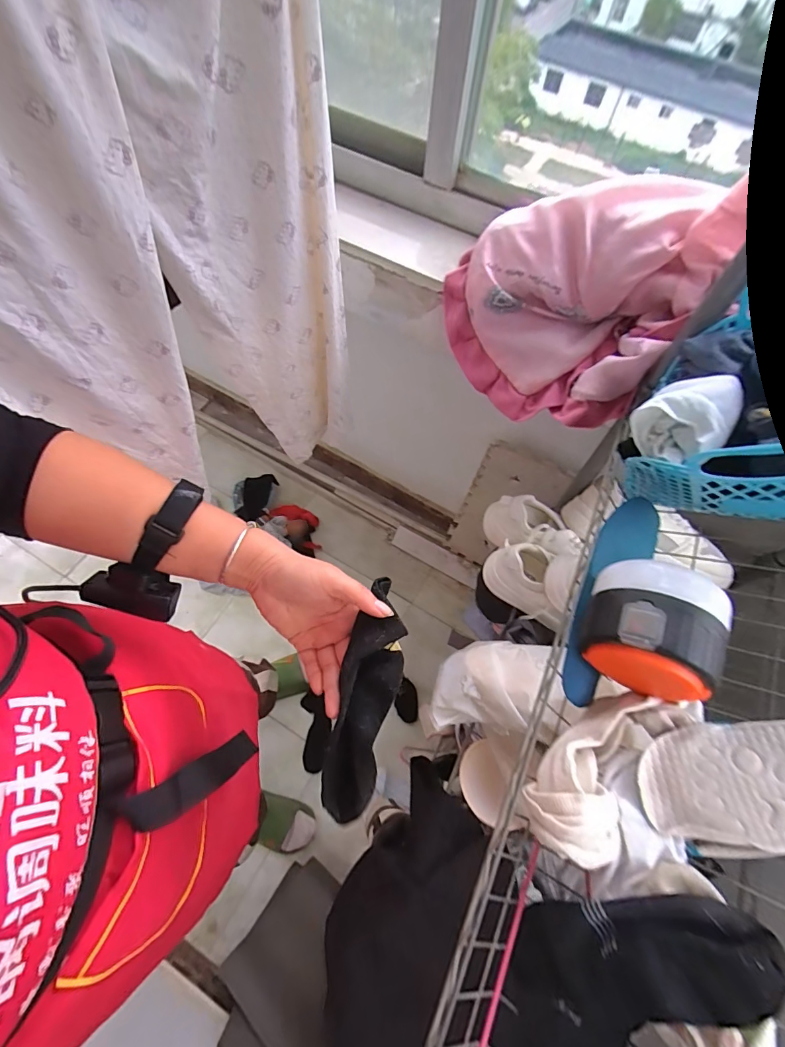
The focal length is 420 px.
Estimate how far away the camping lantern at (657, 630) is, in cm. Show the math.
Opposite edges: (582, 630), (731, 630)
Real span ~ 13.3 cm
Span in pixels = 731 - 582 = 149 px
Depth = focal length * real span / span in pixels = 420 * 13.3 / 149 = 37.5 cm
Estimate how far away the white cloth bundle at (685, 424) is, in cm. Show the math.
Opposite edges: (630, 437), (743, 395)
Real span ~ 10.9 cm
Span in pixels = sqrt((743 - 630)**2 + (437 - 395)**2) = 121 px
Depth = focal length * real span / span in pixels = 420 * 10.9 / 121 = 37.8 cm
